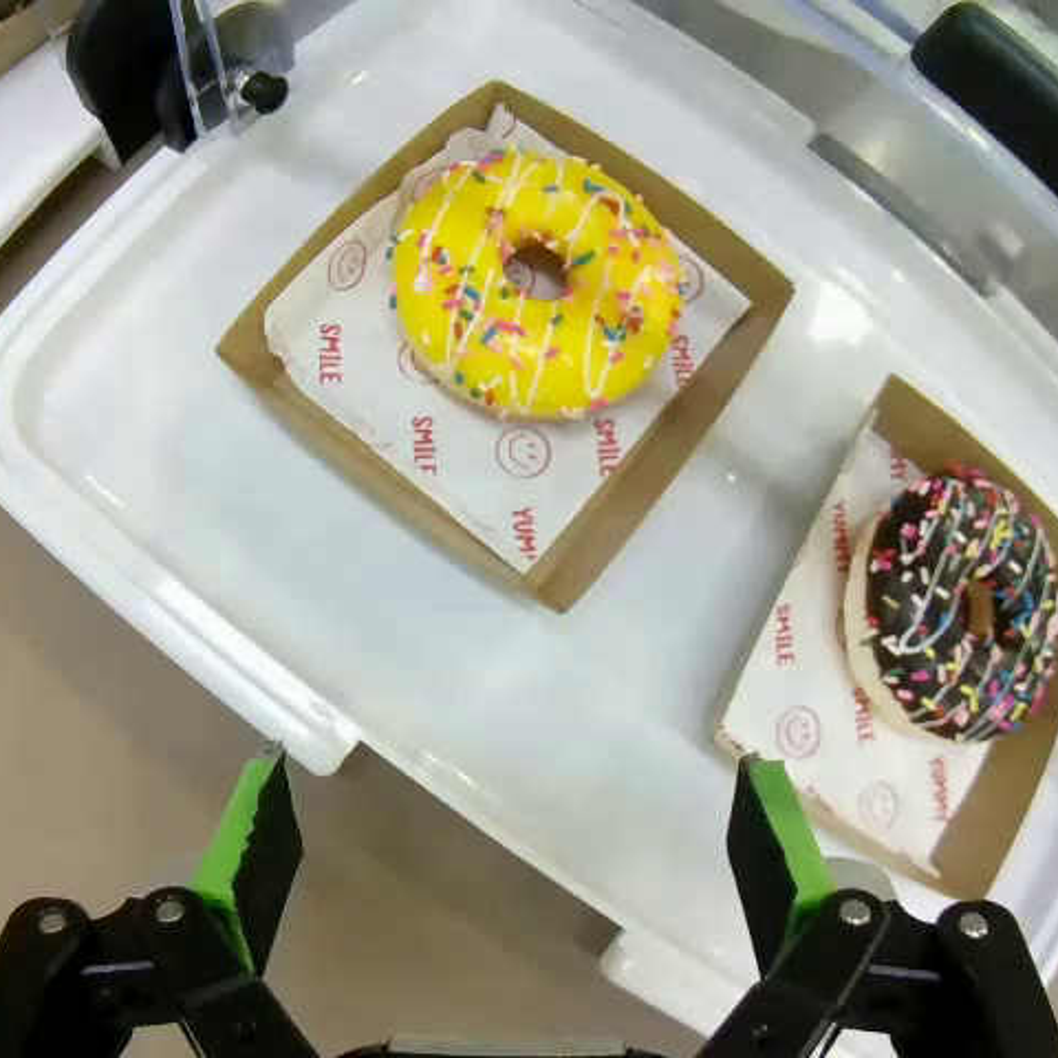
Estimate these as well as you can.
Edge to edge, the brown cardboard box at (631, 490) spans 13.4cm.
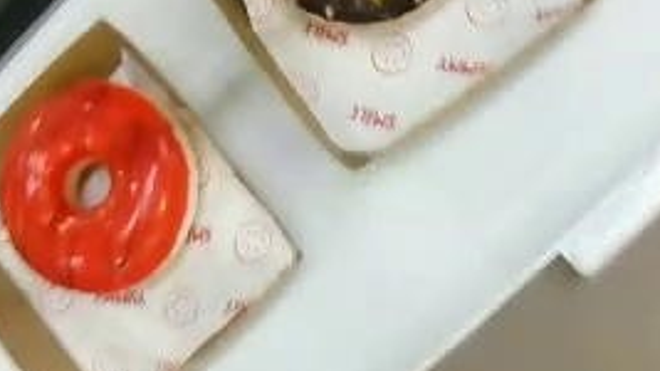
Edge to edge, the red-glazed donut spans 8.7cm.
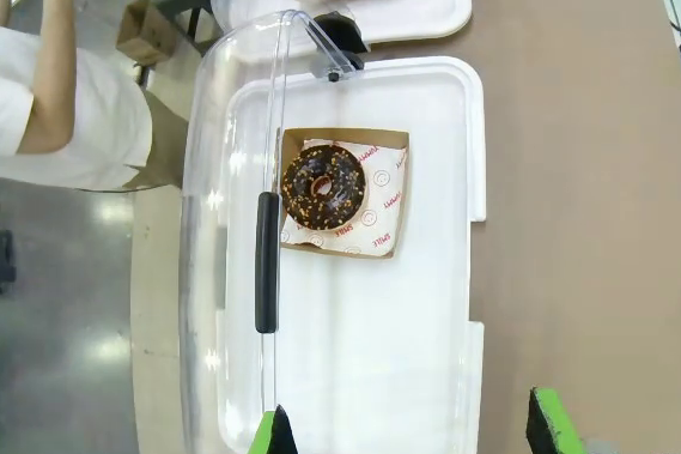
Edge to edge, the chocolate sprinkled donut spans 9.0cm.
